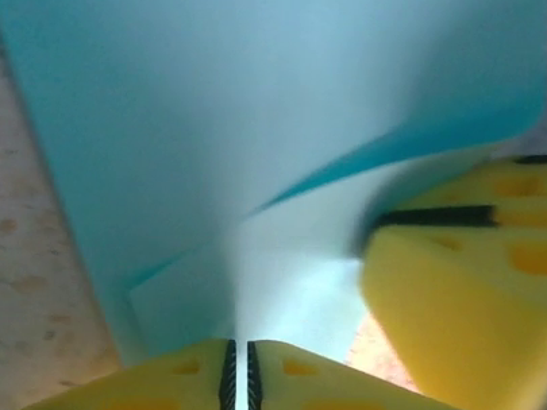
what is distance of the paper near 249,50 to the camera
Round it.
3 in
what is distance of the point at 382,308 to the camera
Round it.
4 in
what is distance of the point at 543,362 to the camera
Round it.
3 in
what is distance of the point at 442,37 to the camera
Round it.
4 in
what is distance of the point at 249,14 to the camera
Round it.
3 in
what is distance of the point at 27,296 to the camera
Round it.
3 in
